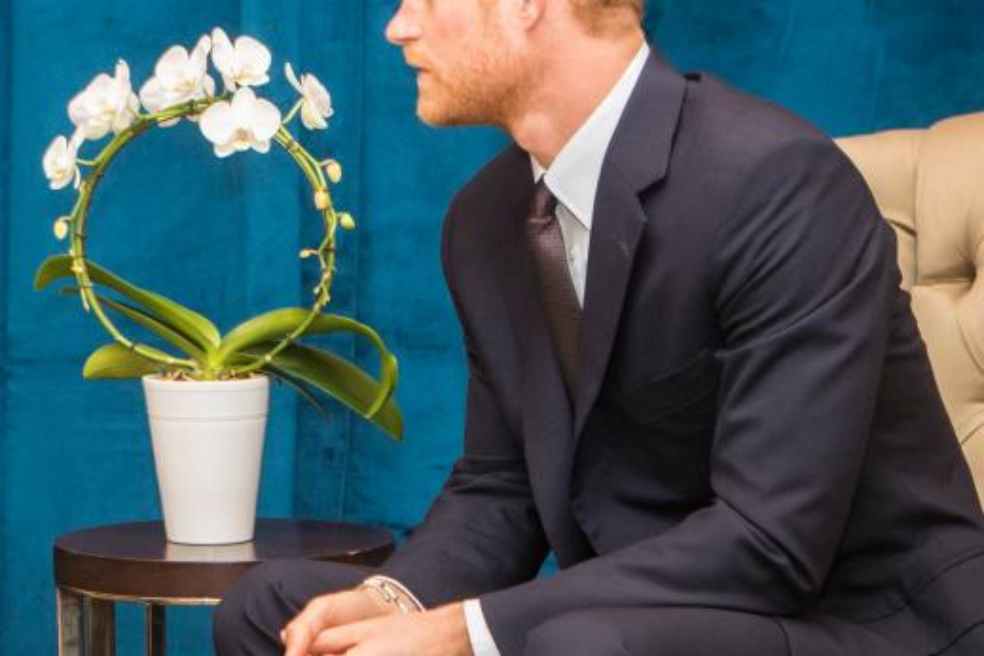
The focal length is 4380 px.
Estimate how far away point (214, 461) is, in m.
4.74
